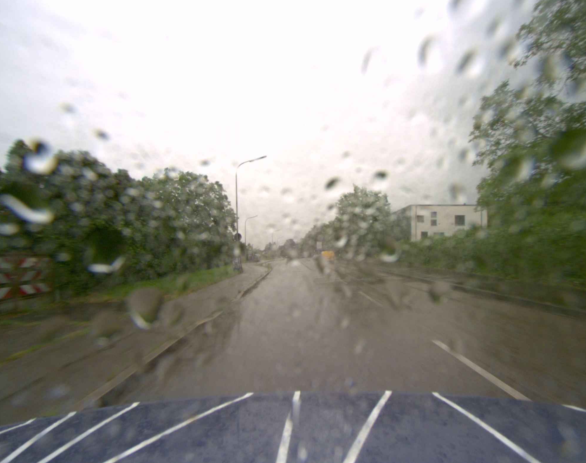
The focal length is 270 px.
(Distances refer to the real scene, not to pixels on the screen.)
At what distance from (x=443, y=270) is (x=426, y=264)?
3.44 meters

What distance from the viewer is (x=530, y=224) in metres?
11.7

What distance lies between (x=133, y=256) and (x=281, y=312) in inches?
303

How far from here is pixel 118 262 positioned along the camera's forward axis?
34.3ft

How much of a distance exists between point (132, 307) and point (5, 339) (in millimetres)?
3291

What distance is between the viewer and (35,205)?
8.34 meters

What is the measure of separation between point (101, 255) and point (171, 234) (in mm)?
6483

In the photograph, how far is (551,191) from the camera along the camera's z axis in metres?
14.1

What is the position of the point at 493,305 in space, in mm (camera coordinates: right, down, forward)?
(6079, 2246, 7869)

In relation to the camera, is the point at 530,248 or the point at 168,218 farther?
the point at 168,218

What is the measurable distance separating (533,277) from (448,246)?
8095 mm

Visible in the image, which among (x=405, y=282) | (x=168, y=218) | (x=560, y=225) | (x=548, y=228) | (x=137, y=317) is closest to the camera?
(x=137, y=317)

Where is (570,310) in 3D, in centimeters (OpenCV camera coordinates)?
(944, 270, 874)

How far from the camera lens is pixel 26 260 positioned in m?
7.29

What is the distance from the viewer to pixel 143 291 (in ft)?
33.2

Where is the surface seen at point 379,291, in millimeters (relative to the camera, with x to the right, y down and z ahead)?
(3782, 2656, 11470)

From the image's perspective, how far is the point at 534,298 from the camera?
33.5ft

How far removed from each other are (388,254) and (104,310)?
2777cm

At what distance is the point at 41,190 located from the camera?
9.53m

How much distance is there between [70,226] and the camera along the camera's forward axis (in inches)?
333

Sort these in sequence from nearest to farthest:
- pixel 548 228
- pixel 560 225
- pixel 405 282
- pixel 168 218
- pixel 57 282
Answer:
pixel 57 282
pixel 560 225
pixel 548 228
pixel 405 282
pixel 168 218

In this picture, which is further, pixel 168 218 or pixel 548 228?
pixel 168 218

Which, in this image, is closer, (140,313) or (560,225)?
(140,313)
